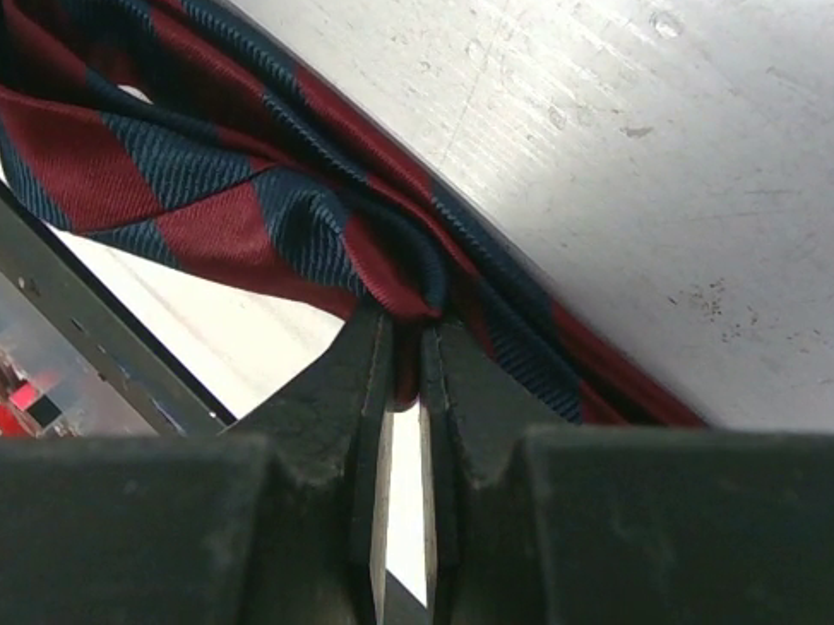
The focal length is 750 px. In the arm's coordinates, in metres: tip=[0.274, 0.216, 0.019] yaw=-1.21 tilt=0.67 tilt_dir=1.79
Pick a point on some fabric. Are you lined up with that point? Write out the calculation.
Fabric: pixel (238, 178)
Where the gripper would land if it went straight down: (428, 286)
Gap right in the image ~ -0.027 m
Gap up in the image ~ 0.030 m
Image right, in the arm's axes = (cos(yaw), sin(yaw)) = (cos(-1.21), sin(-1.21)) = (0.353, -0.936)
Image up, in the arm's axes = (-sin(yaw), cos(yaw)) = (0.936, 0.353)
Move = gap right * image right + gap up * image up = -0.027 * (0.353, -0.936) + 0.030 * (0.936, 0.353) = (0.019, 0.036) m
Target = tip + move = (0.274, 0.216) + (0.019, 0.036) = (0.293, 0.252) m
Distance to move = sqrt(0.019**2 + 0.036**2) = 0.041 m
Lined up (within 0.02 m)? 0.041 >= 0.02, so no
